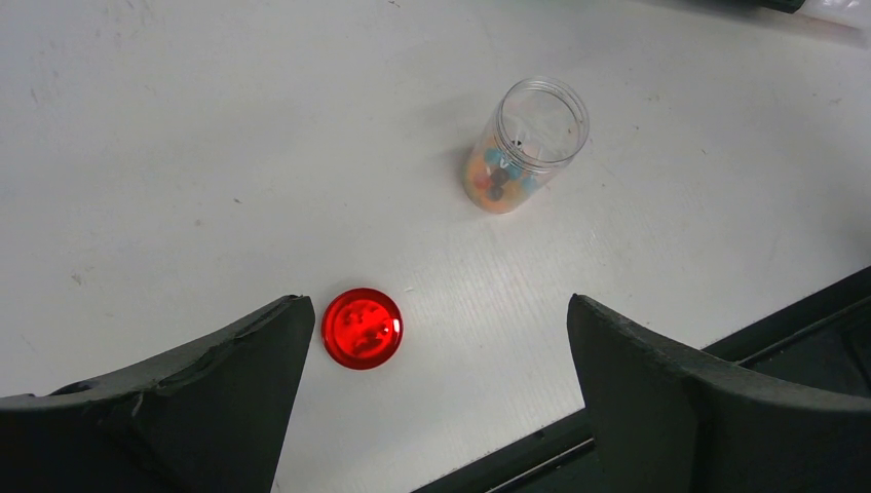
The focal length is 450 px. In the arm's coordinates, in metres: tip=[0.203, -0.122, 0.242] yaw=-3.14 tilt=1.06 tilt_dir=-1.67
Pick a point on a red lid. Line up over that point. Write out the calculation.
Red lid: at (361, 324)
Where the gripper would land: (395, 318)
Offset right in the image ≈ -0.027 m
Offset up in the image ≈ -0.004 m
Image right, in the arm's axes = (cos(yaw), sin(yaw)) = (cos(-3.14), sin(-3.14)) = (-1.000, -0.002)
Image up, in the arm's axes = (-sin(yaw), cos(yaw)) = (0.002, -1.000)
Move = offset right × image right + offset up × image up = -0.027 × (-1.000, -0.002) + (-0.004) × (0.002, -1.000) = (0.027, 0.004) m
Goal = tip + move = (0.203, -0.122) + (0.027, 0.004) = (0.230, -0.118) m
Distance to move = √(0.027² + 0.004²) = 0.027 m
Lined up before moving (within 0.02 m)? 0.027 ≥ 0.02, so no
